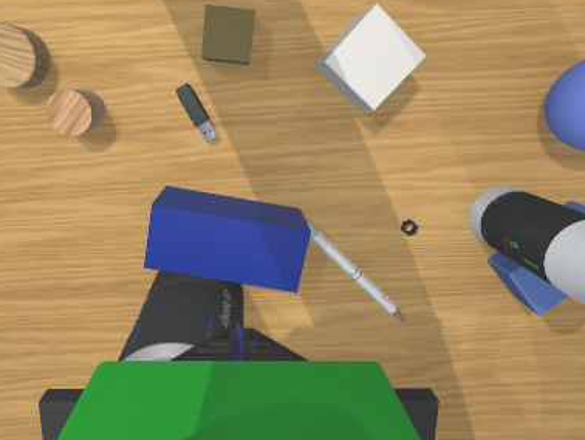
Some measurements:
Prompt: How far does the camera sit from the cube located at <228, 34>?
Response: 23.8 cm.

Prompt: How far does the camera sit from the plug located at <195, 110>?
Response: 26.4 cm.

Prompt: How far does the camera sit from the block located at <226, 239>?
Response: 25.1 cm.

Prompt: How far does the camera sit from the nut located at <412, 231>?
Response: 31.4 cm.

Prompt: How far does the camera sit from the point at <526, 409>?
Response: 37.5 cm.

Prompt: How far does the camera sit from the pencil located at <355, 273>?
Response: 31.4 cm.

